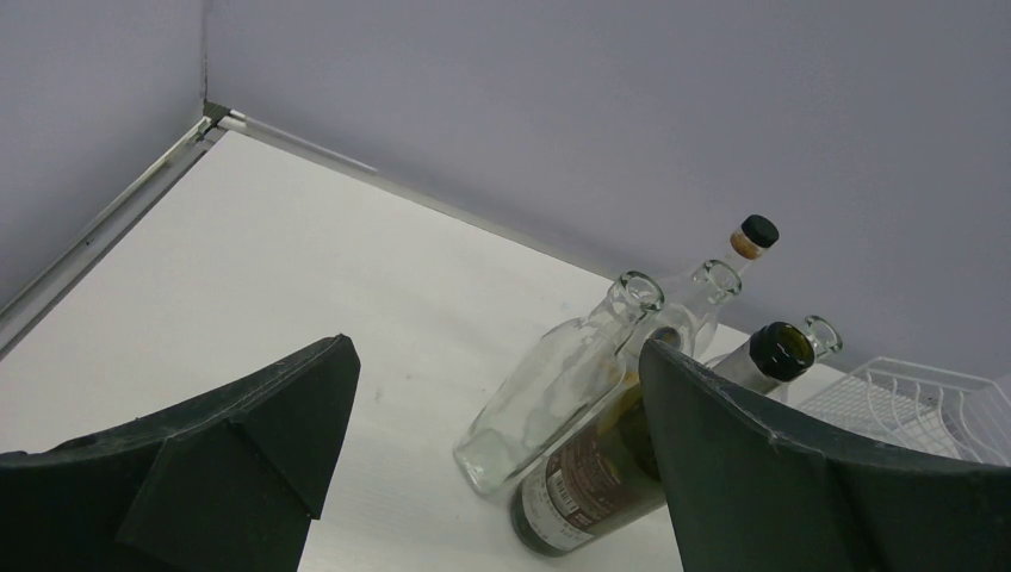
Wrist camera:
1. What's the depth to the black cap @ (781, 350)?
Its depth is about 25.1 cm.
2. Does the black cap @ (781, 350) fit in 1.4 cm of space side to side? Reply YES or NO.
NO
